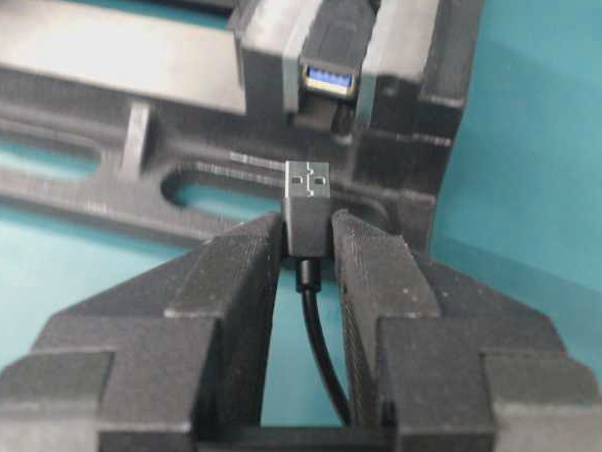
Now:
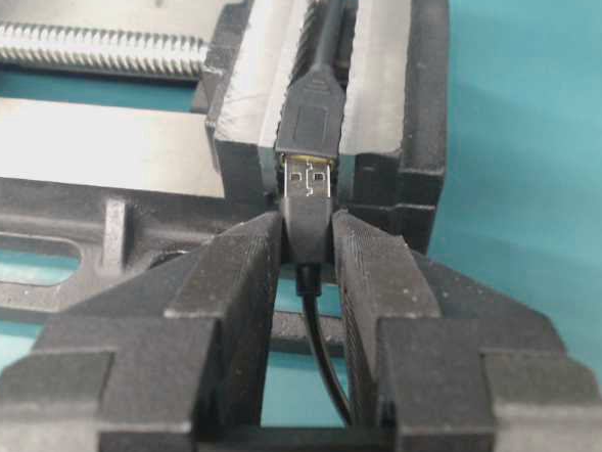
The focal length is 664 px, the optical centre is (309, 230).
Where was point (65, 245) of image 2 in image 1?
[88, 146]
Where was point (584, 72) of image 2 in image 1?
out of view
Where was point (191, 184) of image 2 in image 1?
[214, 96]
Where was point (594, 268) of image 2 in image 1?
out of view
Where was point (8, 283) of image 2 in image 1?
[29, 176]
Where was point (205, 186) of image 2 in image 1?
[228, 99]
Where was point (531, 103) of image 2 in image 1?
[576, 58]
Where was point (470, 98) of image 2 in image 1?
[512, 47]
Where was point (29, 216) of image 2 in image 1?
[56, 115]
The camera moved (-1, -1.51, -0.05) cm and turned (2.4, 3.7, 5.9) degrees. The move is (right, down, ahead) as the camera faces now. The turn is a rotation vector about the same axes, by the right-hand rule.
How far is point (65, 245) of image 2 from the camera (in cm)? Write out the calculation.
Match in image 1: (88, 146)
Lens distortion: small
Without the rotation = (88, 146) rotated by (-2.4, -3.7, -5.9) degrees = (34, 198)
Disparity in y = 198 - 245 = -47 px
Pixels from centre = 198 - 230 = -32 px
Depth = (focal length * move down - pixels from centre * move ahead) / disparity = (664 * (-1.51) - (-32) * (-0.05)) / (-47) = (-1002.64 - 1.6) / (-47) = -1004.24 / (-47) = 21.4 cm
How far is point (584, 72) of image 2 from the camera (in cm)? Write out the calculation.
Match in image 1: out of view, so can't triangulate
Depth by eye ~ 30.0 cm
